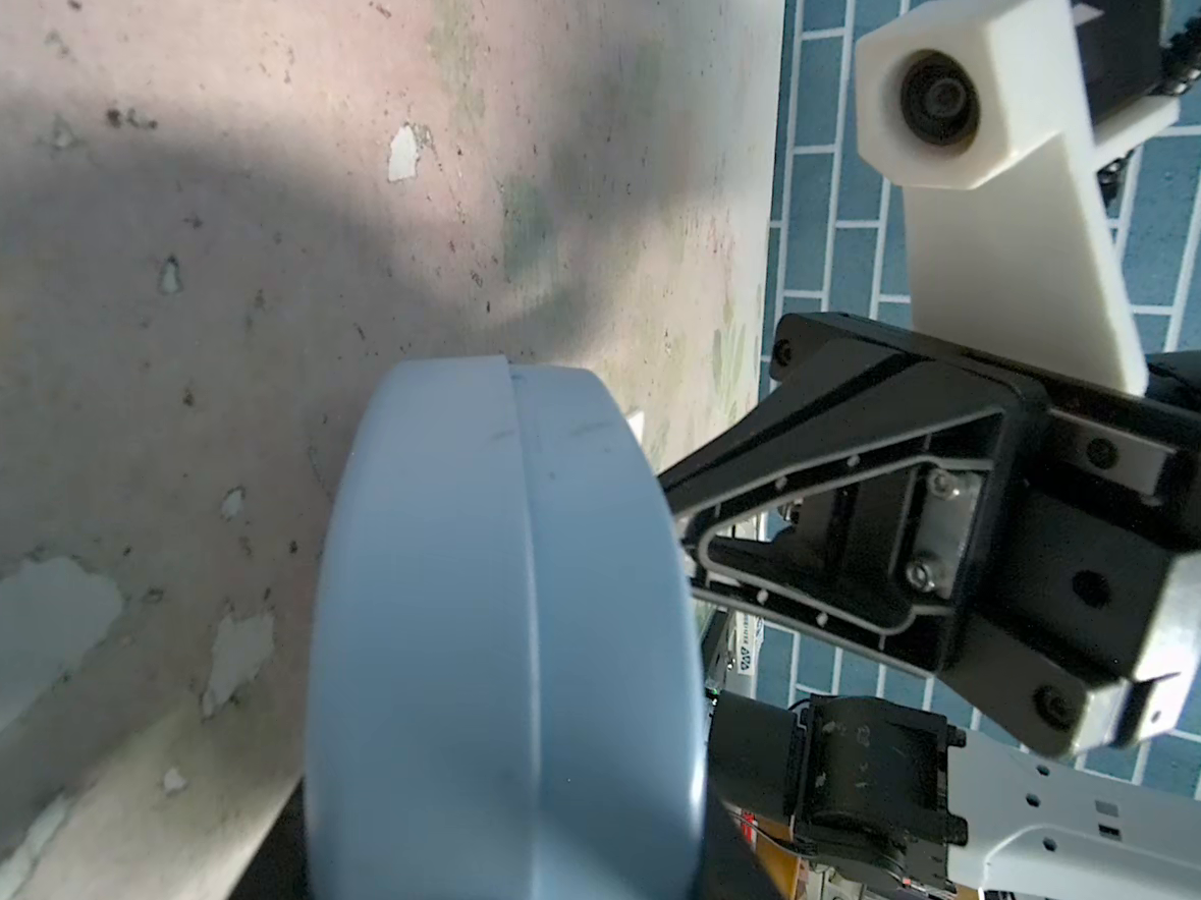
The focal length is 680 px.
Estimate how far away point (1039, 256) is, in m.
0.141
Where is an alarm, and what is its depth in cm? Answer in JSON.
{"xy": [497, 632], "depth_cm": 7.1}
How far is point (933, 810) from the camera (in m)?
0.354
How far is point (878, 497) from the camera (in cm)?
15.8
